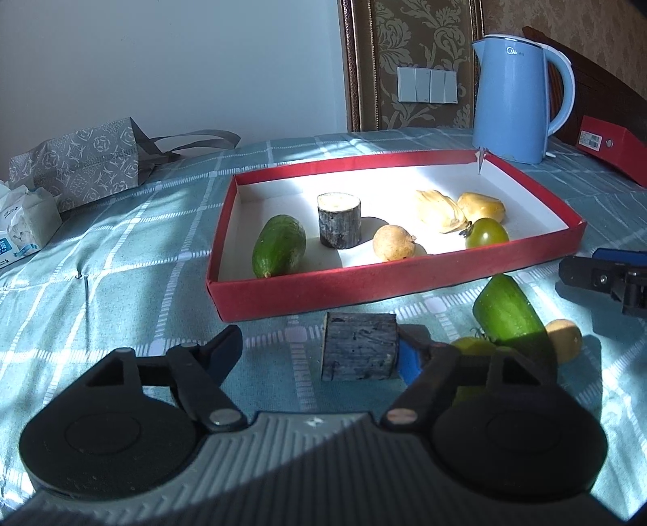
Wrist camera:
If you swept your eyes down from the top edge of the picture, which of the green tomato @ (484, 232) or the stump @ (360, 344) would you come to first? the green tomato
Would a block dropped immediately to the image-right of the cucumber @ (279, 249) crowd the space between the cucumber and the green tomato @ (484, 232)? yes
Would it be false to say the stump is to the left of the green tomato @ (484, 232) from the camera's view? no
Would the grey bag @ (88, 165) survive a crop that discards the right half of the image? yes
